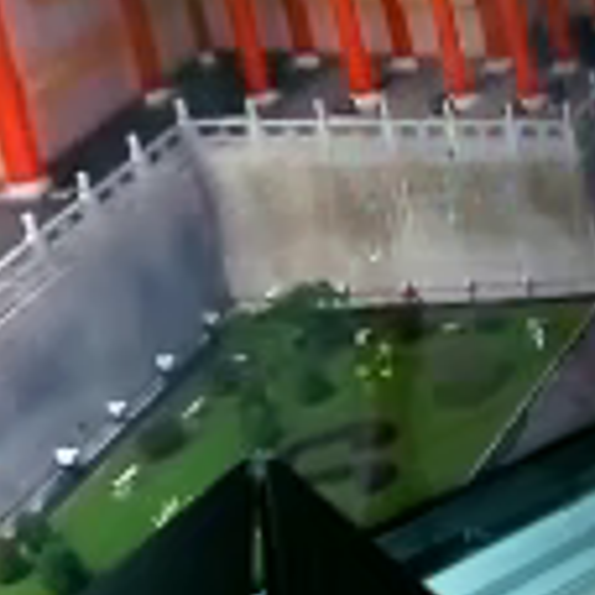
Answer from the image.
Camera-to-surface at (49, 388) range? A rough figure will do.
Roughly 40cm.
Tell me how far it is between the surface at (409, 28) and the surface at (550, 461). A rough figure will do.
Roughly 18cm.
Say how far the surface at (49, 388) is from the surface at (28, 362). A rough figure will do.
Roughly 1cm.
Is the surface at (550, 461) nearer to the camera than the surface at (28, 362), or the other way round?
The surface at (28, 362).
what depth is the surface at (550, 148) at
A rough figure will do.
Roughly 50cm.
